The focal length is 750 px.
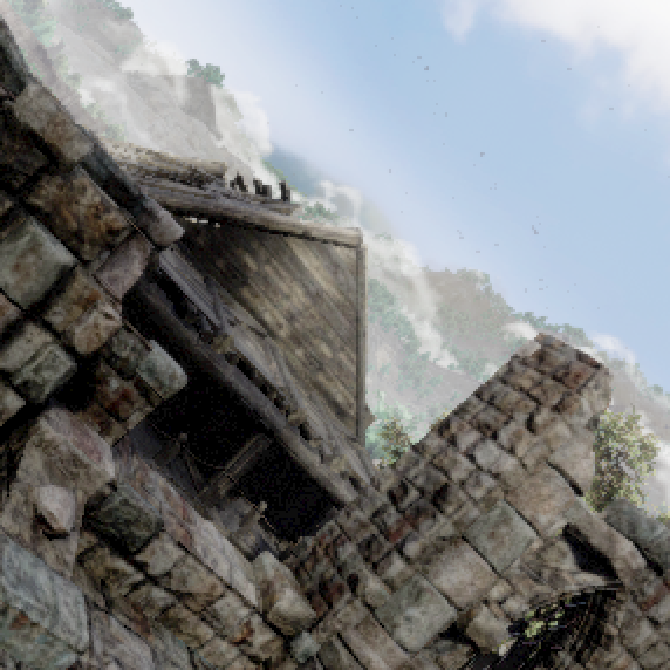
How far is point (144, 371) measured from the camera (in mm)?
6506

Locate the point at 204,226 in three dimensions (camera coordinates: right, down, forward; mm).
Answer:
(-2756, -2236, 15220)

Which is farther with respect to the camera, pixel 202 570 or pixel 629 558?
pixel 629 558

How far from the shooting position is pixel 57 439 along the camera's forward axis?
5466 mm

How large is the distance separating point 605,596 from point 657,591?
2.22ft

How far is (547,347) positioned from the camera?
31.6ft

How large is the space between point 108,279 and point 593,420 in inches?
228

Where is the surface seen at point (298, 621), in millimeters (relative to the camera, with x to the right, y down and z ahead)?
(-463, 3234, 8435)

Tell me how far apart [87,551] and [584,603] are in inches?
276

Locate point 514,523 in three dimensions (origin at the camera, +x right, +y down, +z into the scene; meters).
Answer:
(1.86, 2.07, 8.63)

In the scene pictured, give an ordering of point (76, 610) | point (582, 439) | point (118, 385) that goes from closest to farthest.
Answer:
1. point (76, 610)
2. point (118, 385)
3. point (582, 439)

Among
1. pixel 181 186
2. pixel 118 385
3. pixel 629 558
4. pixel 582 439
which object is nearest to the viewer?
pixel 118 385

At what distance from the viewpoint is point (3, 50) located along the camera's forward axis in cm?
466

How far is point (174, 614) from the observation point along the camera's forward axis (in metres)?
7.81

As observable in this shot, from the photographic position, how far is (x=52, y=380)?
532 centimetres

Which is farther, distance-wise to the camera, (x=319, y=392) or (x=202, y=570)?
(x=319, y=392)

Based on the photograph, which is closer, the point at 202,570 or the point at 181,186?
the point at 202,570

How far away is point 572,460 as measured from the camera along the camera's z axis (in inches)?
344

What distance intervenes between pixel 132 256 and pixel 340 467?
1099cm

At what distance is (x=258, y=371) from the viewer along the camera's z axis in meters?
14.2

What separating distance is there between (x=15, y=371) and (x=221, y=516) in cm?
984

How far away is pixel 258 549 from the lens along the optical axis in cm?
1571

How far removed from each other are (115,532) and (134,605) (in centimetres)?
96
